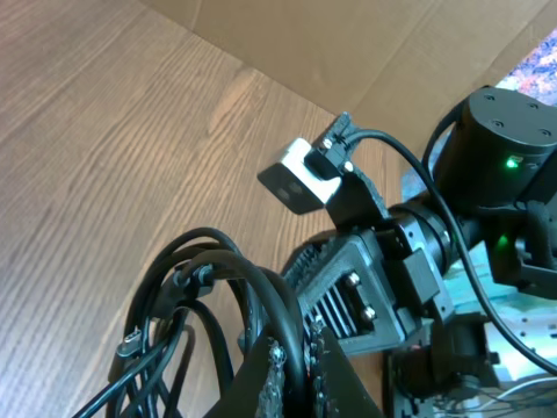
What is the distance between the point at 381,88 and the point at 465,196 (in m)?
0.652

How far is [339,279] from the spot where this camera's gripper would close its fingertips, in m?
0.119

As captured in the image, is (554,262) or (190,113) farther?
(190,113)

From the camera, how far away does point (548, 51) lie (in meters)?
0.712

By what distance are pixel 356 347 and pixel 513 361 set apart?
295mm

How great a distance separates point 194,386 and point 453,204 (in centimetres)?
33.8

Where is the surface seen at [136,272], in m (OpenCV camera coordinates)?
(-0.169, 0.075, 0.462)

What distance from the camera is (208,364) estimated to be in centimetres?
44.0

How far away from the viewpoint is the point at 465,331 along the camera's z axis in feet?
1.399

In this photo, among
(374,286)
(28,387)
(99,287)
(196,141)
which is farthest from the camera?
(196,141)

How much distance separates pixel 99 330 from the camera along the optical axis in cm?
41.0

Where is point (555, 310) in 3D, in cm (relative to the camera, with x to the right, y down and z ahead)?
(30.2, 11.1, 38.8)

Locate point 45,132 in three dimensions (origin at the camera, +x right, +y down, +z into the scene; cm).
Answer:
(-30.4, -10.0, 51.3)

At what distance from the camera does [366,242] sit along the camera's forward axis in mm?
212

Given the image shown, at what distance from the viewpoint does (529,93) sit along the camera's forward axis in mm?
781

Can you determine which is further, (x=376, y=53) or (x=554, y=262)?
(x=376, y=53)

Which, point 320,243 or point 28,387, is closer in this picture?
point 320,243

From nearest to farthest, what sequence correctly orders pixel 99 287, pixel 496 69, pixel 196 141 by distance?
pixel 99 287 → pixel 196 141 → pixel 496 69

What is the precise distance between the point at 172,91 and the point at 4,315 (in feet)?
1.403

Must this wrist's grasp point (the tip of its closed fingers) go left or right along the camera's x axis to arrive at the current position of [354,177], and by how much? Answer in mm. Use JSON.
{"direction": "right", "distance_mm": 40}

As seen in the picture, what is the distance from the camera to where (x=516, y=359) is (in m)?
0.386

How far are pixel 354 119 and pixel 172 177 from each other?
0.492m

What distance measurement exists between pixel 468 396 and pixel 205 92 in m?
0.627

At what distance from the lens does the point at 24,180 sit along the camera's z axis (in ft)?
1.525

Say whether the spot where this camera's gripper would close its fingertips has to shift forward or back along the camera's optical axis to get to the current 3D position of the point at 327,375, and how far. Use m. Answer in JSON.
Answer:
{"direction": "back", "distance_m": 0.026}

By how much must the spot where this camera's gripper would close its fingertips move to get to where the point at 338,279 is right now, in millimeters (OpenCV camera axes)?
(28, 5, 114)

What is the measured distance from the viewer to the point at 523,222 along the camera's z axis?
0.231 meters
